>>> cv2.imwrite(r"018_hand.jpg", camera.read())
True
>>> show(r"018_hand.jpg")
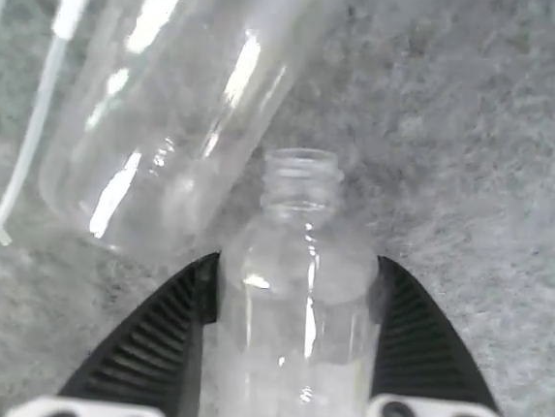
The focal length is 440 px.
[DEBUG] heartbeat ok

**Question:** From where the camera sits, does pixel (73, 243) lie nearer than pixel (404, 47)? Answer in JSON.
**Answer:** {"value": false}

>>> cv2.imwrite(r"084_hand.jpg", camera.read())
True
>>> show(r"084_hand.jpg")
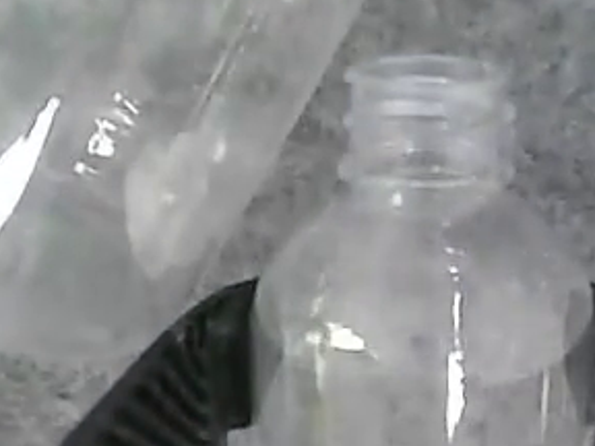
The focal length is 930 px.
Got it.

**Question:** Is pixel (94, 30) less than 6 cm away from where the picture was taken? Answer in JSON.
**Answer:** {"value": false}

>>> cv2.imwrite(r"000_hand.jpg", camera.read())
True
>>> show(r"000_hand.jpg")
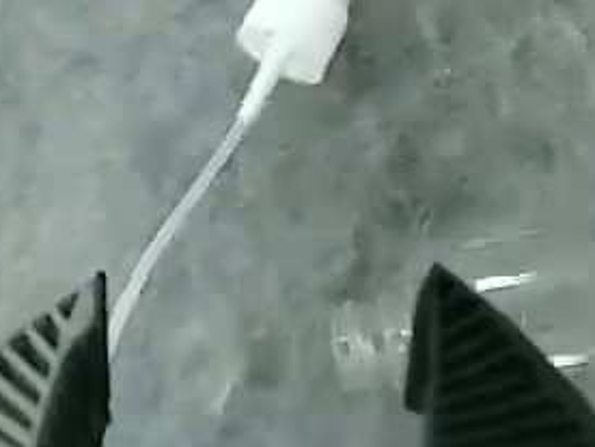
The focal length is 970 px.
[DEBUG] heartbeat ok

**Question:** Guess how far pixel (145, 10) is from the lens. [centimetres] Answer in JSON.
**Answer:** {"value_cm": 23.0}

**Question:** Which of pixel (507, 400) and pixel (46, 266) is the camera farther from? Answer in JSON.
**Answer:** {"value": "pixel (46, 266)"}

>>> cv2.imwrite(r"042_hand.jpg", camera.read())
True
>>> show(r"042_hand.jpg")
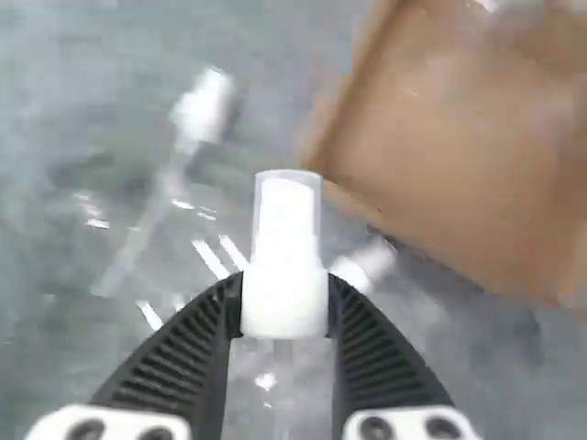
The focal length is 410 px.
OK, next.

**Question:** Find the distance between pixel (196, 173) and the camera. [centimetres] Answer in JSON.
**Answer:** {"value_cm": 26.3}

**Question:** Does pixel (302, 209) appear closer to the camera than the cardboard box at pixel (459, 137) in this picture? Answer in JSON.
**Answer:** {"value": true}

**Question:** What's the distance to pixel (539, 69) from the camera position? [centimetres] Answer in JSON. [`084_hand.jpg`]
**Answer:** {"value_cm": 13.1}

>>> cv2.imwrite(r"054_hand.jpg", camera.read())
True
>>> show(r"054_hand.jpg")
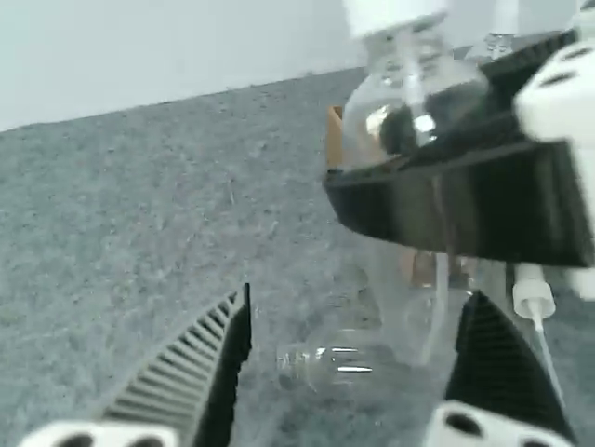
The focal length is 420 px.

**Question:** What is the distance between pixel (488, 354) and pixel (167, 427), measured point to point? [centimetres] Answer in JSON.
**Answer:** {"value_cm": 6.9}

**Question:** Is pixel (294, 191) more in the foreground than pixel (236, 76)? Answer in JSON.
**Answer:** {"value": true}

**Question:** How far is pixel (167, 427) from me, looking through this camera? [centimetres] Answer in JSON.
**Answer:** {"value_cm": 7.3}

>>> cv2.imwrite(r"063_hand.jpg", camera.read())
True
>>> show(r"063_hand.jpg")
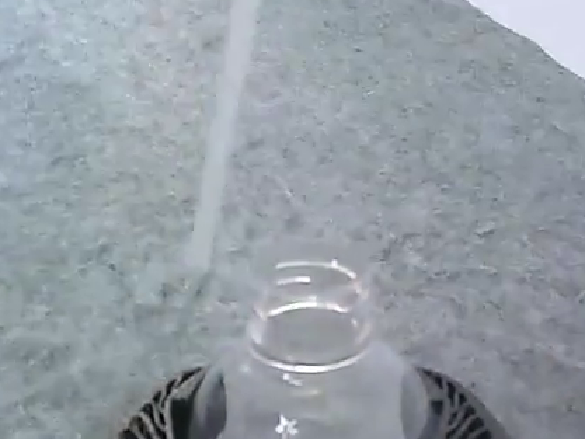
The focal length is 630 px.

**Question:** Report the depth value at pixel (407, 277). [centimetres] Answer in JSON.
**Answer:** {"value_cm": 30.0}

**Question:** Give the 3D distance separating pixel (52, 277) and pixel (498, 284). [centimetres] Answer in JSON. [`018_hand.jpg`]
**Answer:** {"value_cm": 15.4}

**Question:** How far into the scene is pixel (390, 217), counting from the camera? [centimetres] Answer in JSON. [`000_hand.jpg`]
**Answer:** {"value_cm": 22.0}

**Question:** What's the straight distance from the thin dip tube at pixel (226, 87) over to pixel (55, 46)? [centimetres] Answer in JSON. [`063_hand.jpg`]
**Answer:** {"value_cm": 9.8}

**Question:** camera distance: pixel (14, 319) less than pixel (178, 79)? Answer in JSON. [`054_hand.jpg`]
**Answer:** {"value": true}

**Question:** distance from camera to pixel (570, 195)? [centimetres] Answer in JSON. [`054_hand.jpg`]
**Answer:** {"value_cm": 6.1}

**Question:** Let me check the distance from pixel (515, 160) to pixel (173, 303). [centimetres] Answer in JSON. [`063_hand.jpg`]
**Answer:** {"value_cm": 20.9}

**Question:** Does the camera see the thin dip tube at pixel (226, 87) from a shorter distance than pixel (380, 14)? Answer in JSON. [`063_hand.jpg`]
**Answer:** {"value": true}

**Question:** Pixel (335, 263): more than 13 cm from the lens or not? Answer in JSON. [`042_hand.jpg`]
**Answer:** {"value": true}

